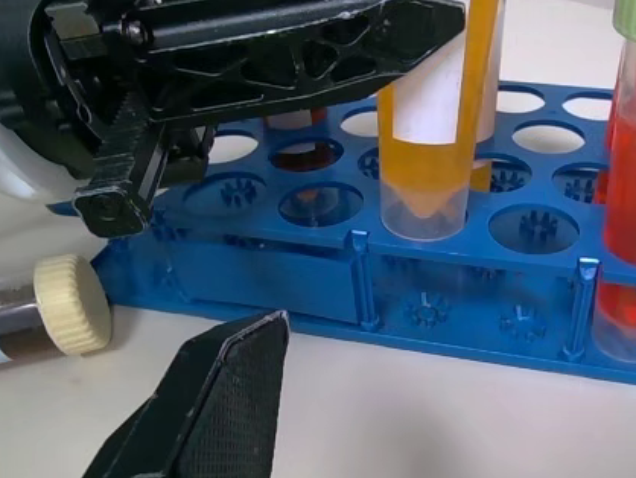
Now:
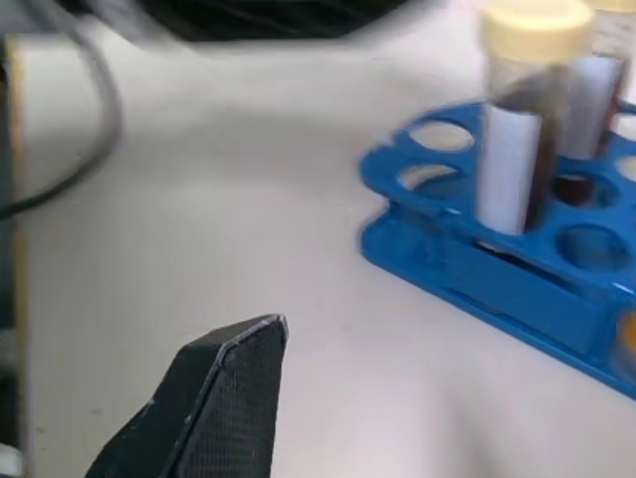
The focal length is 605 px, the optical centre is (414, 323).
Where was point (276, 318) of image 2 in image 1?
on the gripper
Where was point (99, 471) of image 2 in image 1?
on the gripper
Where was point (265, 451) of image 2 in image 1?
on the gripper
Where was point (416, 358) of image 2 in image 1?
hidden
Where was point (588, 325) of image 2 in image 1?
[343, 285]
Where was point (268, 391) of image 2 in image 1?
on the gripper
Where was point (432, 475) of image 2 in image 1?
out of view
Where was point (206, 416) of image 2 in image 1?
on the gripper
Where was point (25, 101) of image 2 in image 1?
out of view
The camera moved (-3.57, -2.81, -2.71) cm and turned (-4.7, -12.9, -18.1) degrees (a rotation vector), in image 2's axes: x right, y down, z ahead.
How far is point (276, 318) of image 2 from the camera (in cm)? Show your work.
In image 1: it moves with the camera, so can't triangulate
Depth ≈ 9.8 cm
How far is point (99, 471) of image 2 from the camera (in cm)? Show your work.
In image 1: it moves with the camera, so can't triangulate
Depth ≈ 6.2 cm
